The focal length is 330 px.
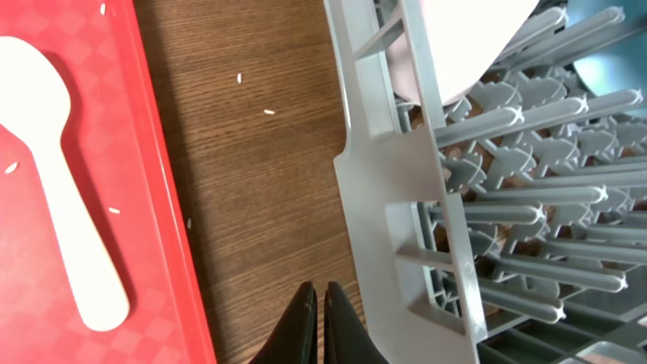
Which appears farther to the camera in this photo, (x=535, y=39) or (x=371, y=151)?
(x=535, y=39)

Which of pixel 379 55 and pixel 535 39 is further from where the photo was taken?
pixel 535 39

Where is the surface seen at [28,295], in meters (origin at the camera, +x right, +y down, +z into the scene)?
(-0.156, 0.060, 0.172)

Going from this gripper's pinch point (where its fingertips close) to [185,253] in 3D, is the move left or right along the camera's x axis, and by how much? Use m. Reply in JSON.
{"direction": "left", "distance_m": 0.078}

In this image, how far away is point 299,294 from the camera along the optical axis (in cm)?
8.4

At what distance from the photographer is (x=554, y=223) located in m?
0.271

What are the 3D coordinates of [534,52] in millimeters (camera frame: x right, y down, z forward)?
(162, -101, 251)

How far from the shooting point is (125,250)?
187mm

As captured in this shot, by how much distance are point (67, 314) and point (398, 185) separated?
192 mm

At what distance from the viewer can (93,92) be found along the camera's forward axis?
188mm

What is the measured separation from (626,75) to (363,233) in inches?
10.08

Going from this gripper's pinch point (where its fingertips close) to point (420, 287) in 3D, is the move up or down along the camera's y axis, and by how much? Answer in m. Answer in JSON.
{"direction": "down", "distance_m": 0.024}

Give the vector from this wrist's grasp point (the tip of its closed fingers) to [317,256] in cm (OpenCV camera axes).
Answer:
(-0.3, 1.7, 13.0)

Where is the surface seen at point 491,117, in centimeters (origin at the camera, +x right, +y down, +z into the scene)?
(9.1, -3.5, 17.6)

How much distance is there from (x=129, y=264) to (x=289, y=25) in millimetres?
186

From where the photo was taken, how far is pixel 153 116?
0.632ft

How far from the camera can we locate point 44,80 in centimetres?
17.3

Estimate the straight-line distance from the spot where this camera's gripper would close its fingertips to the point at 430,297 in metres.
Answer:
0.105

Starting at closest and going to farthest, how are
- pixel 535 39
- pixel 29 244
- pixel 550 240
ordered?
pixel 29 244, pixel 535 39, pixel 550 240

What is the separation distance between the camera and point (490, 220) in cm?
20.1

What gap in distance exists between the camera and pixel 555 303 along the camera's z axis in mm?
166

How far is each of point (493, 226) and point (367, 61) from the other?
6.10 inches

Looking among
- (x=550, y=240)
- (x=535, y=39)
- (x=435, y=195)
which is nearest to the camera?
(x=435, y=195)

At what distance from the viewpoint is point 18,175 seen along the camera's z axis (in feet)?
0.572

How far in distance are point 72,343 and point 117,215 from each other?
71 millimetres

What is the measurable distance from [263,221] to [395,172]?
94mm

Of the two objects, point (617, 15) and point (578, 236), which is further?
point (578, 236)
